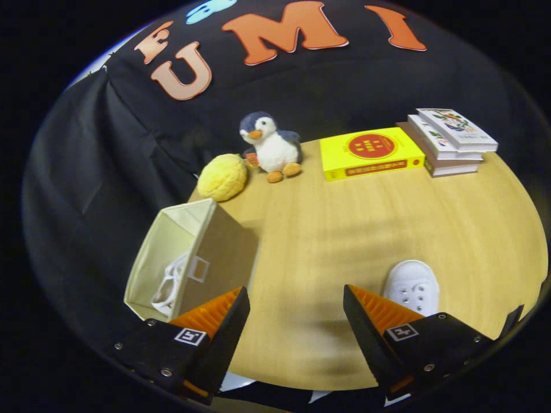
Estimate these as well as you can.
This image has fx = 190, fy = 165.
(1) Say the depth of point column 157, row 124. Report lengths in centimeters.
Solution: 81.0 cm
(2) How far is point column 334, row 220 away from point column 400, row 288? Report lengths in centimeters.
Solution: 20.9 cm
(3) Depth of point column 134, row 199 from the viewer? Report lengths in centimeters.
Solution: 82.6 cm
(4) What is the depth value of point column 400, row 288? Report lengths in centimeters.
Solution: 19.0 cm
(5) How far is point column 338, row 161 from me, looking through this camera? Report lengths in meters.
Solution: 0.431 m
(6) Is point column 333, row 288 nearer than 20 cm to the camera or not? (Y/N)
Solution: N
